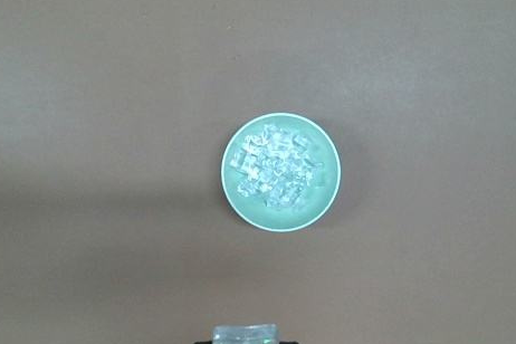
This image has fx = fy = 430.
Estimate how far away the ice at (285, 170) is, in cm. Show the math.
Actual span ≈ 10.2 cm
Opposite edges: (243, 151), (320, 186)
Span in the image = √((320 - 243)² + (186 - 151)²) = 85 px
Depth = focal length × actual span / span in the image = 430 × 10.2 / 85 = 51.6 cm
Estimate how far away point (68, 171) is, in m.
0.552
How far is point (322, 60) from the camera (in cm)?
51.6
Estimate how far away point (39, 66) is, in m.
0.529
